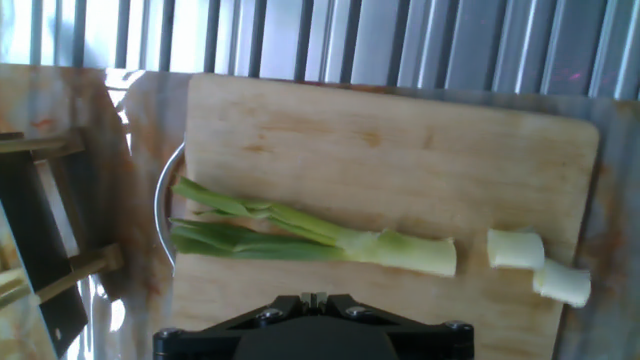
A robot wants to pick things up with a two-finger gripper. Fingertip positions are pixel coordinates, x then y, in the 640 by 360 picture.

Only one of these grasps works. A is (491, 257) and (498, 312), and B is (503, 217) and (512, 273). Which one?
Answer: B

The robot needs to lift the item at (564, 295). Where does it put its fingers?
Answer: [[513, 306], [535, 207]]

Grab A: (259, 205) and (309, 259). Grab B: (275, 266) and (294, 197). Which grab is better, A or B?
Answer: B

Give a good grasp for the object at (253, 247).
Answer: [[303, 272], [320, 201]]

